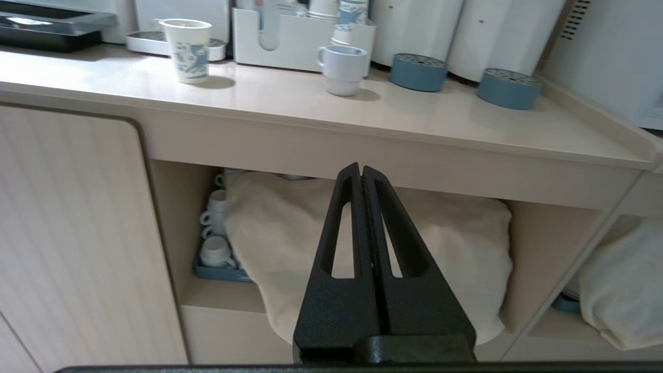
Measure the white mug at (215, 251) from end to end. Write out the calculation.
Physical span ≈ 7.5 cm
Opposite edges: (200, 250), (230, 253)
Span in pixels = √((230 − 200)² + (253 − 250)²) = 30 px
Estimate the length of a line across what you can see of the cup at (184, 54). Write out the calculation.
Physical span ≈ 10.8 cm
Opposite edges: (184, 19), (184, 82)
Span in pixels = 82 − 19 = 63 px
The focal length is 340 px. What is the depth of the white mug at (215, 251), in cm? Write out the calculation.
Distance from the camera = focal length × physical span ÷ span in pixels = 340 × 7.5 ÷ 30 = 85.0 cm
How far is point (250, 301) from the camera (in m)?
0.810
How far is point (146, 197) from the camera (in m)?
0.580
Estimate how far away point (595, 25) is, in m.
0.739
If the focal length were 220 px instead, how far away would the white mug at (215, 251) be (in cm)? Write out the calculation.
Distance from the camera = focal length × physical span ÷ span in pixels = 220 × 7.5 ÷ 30 = 55.0 cm
